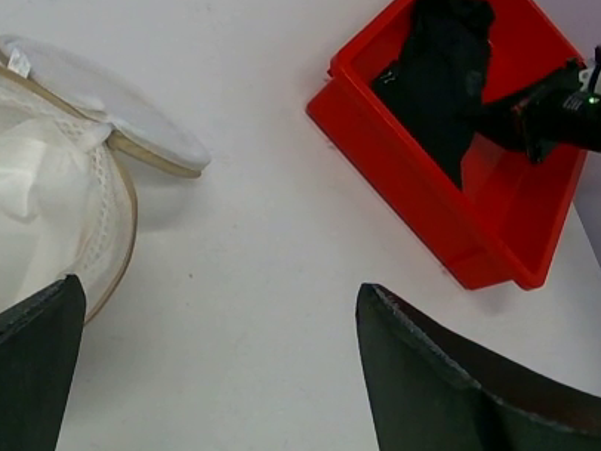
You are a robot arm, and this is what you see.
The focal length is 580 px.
Prompt: the depth at point 292,346 in cm?
Response: 47.2

Prompt: Report the point-to-point distance between point 501,19 and point 518,191. Answer in cm.
Response: 26.5

Prompt: Order point 501,19 and point 527,348 by distance to the camera: which is closest?
Response: point 527,348

Prompt: checking depth order, point 329,52 or point 225,354 nearer the camera?
Response: point 225,354

Prompt: Estimate the distance between the camera and point 518,191. Answer in cm.
Response: 74.3

Prompt: If I'm looking through this camera, how far away is point 68,290 in cm?
Response: 13.6

Prompt: How far is point 292,346 from point 68,290 in cm?
Response: 35.0

